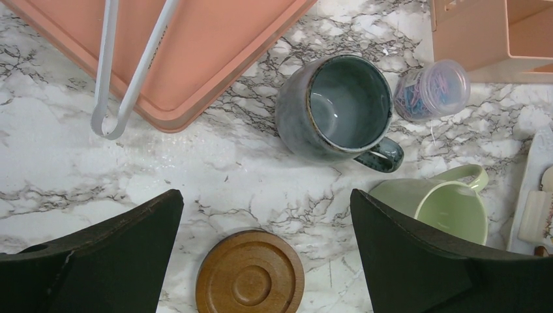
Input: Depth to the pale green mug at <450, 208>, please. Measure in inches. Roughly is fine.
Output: 12 in.
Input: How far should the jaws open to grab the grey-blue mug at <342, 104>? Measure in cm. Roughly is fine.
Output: 10 cm.
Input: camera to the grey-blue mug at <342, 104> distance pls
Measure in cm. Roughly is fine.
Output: 30 cm.
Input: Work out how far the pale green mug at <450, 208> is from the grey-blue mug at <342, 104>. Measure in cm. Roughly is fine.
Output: 16 cm.
